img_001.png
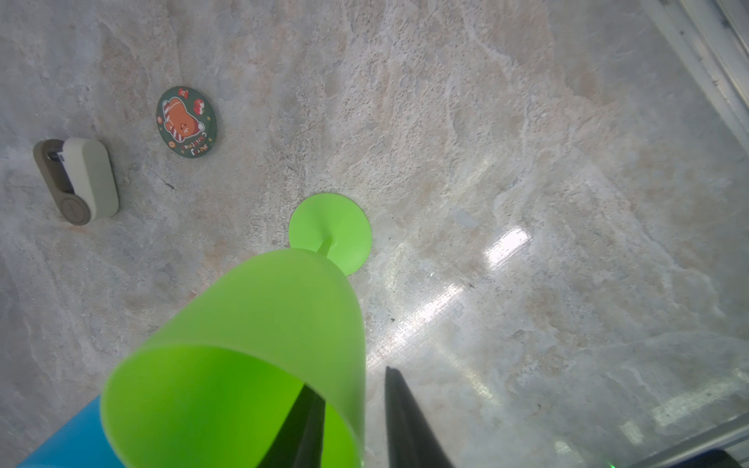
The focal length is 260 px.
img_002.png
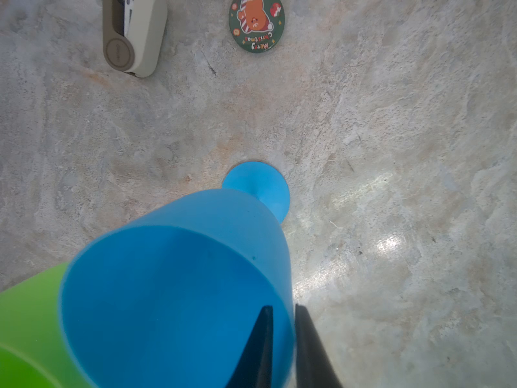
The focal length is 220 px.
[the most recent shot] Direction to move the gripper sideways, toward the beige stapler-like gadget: left.
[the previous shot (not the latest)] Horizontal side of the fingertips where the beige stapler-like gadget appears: left
